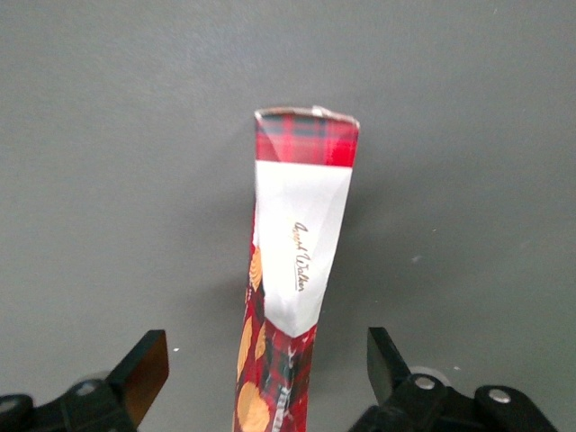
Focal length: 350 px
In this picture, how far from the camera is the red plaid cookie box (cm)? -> The depth is 17.0 cm.
